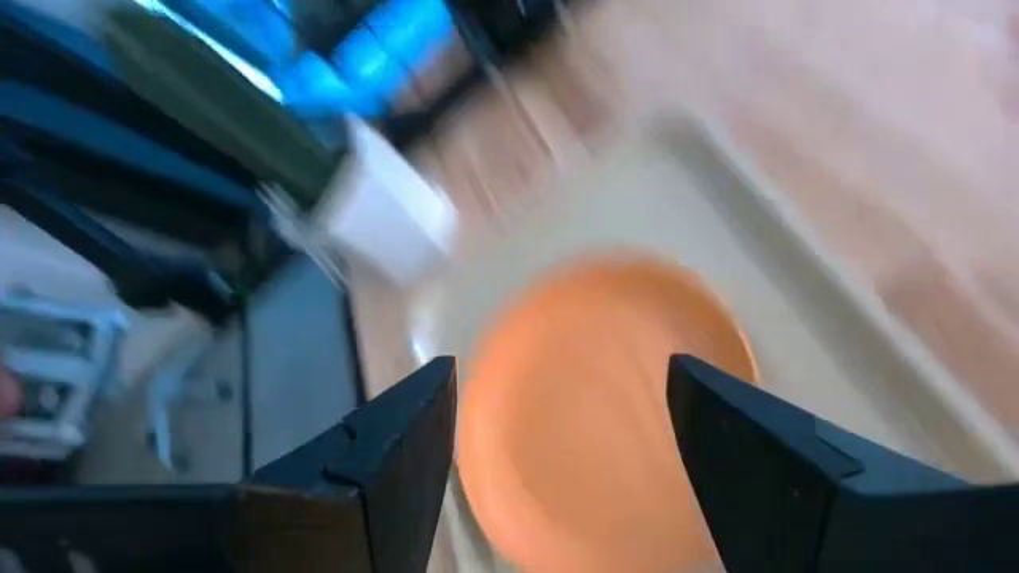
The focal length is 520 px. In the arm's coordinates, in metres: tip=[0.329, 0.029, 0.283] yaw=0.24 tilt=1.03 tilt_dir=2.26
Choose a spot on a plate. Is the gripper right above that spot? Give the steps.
Plate: at (597, 416)
Spot straight below the gripper: (815, 510)
Error right in the image ~ -0.136 m
Error up in the image ~ 0.079 m
Image right, in the arm's axes = (cos(yaw), sin(yaw)) = (cos(0.24), sin(0.24)) = (0.971, 0.238)
Image up, in the arm's axes = (-sin(yaw), cos(yaw)) = (-0.238, 0.971)
Move = error right * image right + error up * image up = -0.136 * (0.971, 0.238) + 0.079 * (-0.238, 0.971) = (-0.151, 0.044) m
New position = tip + move = (0.329, 0.029) + (-0.151, 0.044) = (0.178, 0.073) m
Distance to move = sqrt((-0.151)**2 + 0.044**2) = 0.157 m
Lined up (within 0.02 m)? 0.157 >= 0.02, so no
